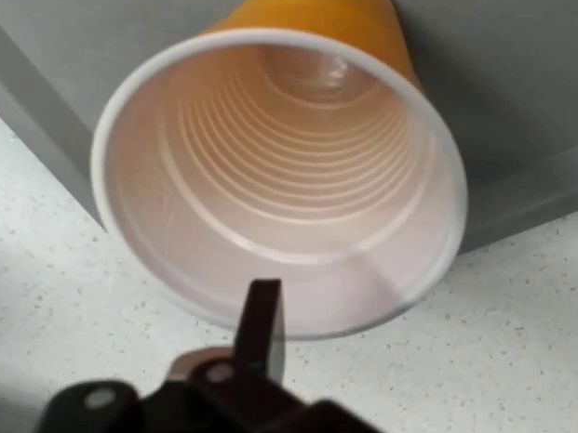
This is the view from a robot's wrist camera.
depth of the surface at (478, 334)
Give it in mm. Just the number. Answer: 349
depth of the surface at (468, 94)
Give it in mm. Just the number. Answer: 271
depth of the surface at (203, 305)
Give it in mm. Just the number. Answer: 194
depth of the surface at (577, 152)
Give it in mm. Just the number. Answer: 277
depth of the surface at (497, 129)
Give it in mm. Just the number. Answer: 278
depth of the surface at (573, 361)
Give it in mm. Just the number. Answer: 351
